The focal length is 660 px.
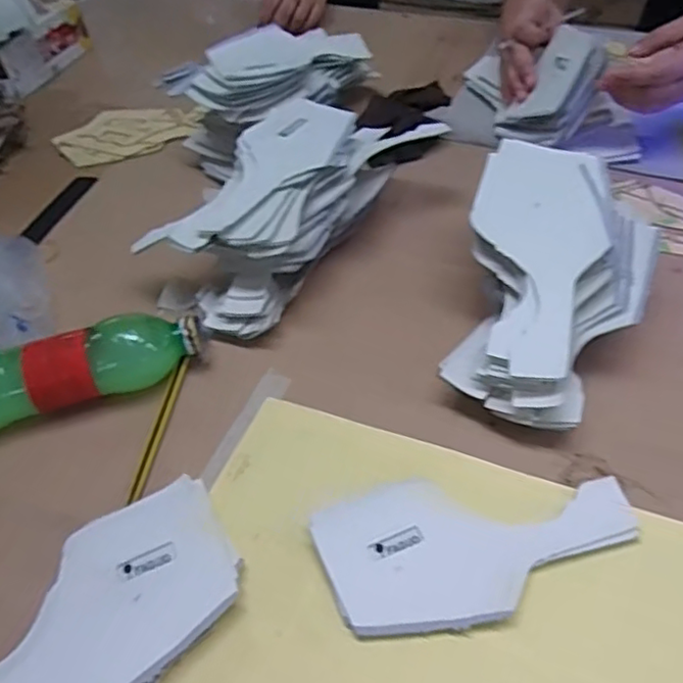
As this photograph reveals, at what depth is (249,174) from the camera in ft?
1.789

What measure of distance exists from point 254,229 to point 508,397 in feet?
0.735

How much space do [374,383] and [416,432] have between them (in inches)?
2.11

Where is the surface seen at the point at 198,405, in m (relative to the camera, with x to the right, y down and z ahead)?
(-0.109, 0.049, 0.506)

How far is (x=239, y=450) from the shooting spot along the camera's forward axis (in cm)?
48.0

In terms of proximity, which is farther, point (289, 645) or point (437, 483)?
point (437, 483)

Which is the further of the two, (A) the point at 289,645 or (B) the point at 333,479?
(B) the point at 333,479

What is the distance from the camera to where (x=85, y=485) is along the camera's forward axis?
0.485 metres

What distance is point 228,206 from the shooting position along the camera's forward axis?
1.738 feet

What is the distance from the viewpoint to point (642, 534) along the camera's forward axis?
1.344 ft

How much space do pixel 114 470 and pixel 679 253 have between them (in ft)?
1.617

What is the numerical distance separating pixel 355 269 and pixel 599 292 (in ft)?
0.682

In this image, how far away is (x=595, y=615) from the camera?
1.252 feet

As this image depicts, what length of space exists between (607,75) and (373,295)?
29.5cm

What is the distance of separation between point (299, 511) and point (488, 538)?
123 mm

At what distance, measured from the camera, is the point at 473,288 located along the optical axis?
0.552 m

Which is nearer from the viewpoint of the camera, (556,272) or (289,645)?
(289,645)

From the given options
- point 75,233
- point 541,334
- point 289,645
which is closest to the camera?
point 289,645

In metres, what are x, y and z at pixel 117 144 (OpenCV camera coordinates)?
(-0.249, -0.219, 0.739)

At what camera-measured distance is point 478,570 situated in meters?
0.398

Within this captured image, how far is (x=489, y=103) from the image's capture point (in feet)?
2.388

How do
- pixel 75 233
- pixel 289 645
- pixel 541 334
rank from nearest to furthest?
pixel 289 645, pixel 541 334, pixel 75 233

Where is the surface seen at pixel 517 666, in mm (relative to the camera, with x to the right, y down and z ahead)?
(98, 181, 368)
